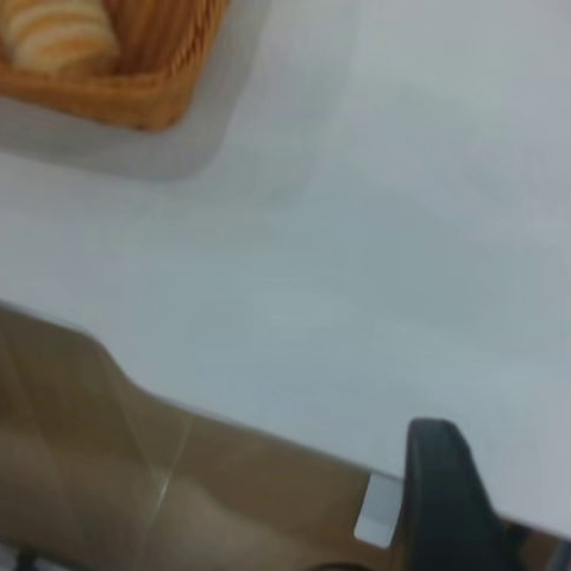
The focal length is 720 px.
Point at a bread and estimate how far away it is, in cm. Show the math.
Pixel: (54, 35)
Edges: (0, 38), (115, 38)
Span in pixels = 115 - 0 = 115 px
Real span: about 6.8 cm
Depth = focal length * real span / span in pixels = 720 * 6.8 / 115 = 42.6 cm
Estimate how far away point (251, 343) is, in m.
0.43
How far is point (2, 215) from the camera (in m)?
0.45
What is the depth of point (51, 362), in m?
1.46
